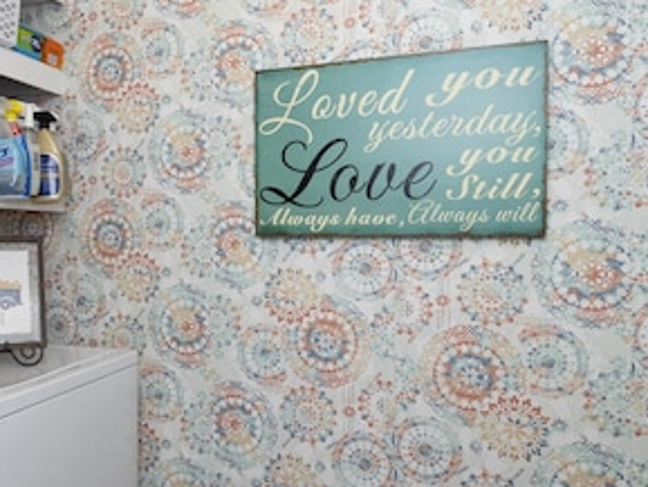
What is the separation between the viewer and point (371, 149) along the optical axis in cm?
180

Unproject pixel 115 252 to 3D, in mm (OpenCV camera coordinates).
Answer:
(-690, 30, 1964)

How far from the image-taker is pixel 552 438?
174 centimetres

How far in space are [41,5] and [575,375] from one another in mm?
1979

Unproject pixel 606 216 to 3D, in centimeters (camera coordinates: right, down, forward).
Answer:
(66, -7, 171)

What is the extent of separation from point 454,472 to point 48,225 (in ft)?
4.81

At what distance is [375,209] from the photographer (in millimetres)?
1797

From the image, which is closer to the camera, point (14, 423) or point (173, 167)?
point (14, 423)

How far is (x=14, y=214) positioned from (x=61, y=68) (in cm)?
54

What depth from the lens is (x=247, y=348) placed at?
1.88 m

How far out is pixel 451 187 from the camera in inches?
69.3

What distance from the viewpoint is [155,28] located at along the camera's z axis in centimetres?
193

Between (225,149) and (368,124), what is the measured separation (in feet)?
1.41

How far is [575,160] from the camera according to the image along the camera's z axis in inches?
68.0

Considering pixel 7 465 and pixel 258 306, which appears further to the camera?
pixel 258 306

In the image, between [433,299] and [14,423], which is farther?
[433,299]

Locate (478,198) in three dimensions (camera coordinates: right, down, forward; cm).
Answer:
(38, -12, 175)

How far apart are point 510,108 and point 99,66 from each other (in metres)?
1.25

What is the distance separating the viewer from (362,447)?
1.82 m

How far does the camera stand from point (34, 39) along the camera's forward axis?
1.87 metres

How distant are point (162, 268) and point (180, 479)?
673mm
